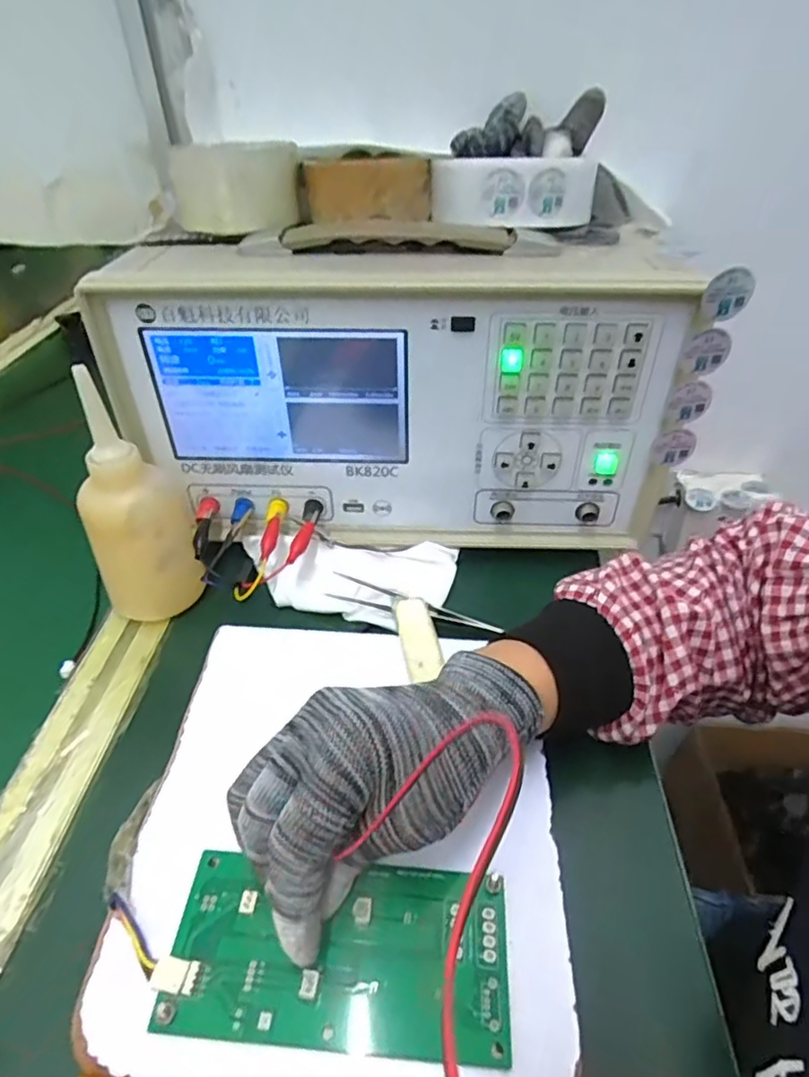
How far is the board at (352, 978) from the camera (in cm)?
24.3
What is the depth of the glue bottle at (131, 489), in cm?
37.7
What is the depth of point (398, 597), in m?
0.389
